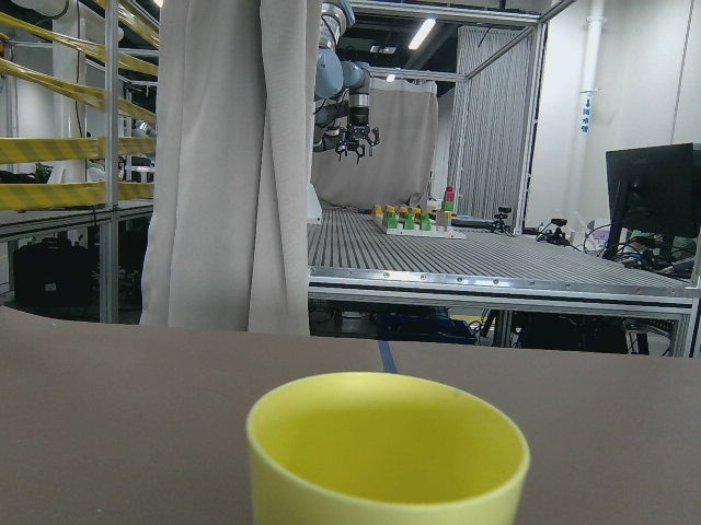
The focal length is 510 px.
Which is at less depth: the surface at (210, 224) or the surface at (602, 459)?
a) the surface at (210, 224)
b) the surface at (602, 459)
b)
Check the photo: how much farther is the surface at (153, 498) than the surface at (338, 497)?
a) 135mm
b) 62mm
a)
Depth of the surface at (38, 416) minus depth of the surface at (287, 496)?
a) 197mm
b) 104mm
a)
I need to know: is the surface at (343, 383) over 300mm from the camera?
a) No
b) Yes
a)
